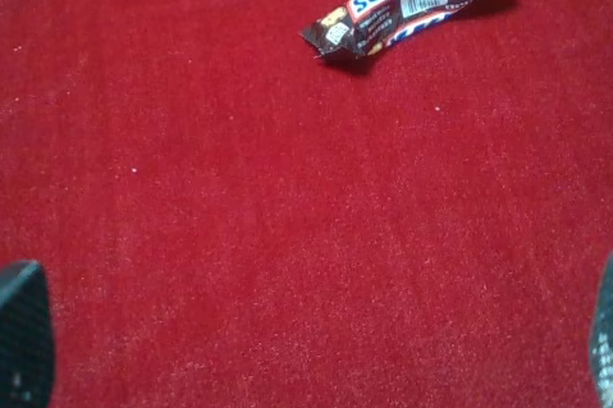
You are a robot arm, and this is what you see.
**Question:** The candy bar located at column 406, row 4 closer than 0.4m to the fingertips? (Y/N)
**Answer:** Y

